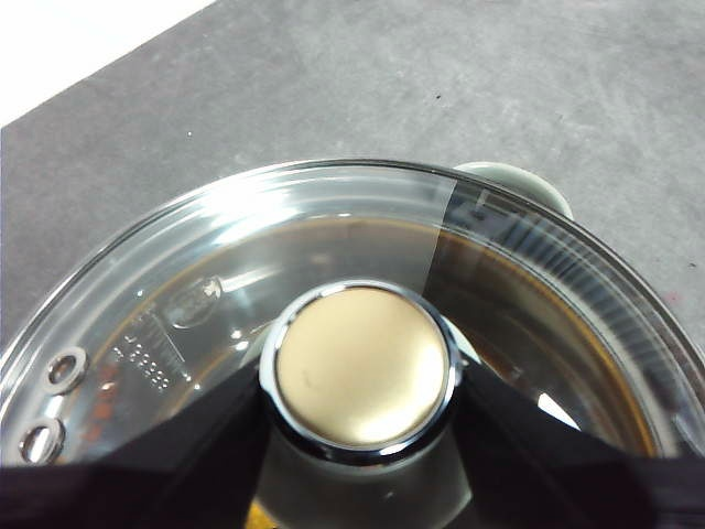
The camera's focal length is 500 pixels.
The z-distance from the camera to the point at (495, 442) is nine centimetres.
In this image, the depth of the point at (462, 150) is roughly forty-three centimetres.
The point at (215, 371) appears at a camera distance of nineteen centimetres.
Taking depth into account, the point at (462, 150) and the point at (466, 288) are twenty-six centimetres apart.
